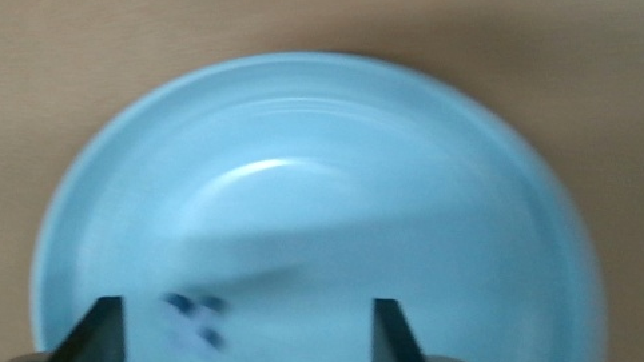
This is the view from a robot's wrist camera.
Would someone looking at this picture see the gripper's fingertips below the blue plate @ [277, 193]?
yes

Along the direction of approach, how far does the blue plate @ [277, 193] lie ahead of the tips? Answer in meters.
0.037 meters

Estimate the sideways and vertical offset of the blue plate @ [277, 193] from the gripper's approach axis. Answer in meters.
right 0.009 meters and up 0.039 meters

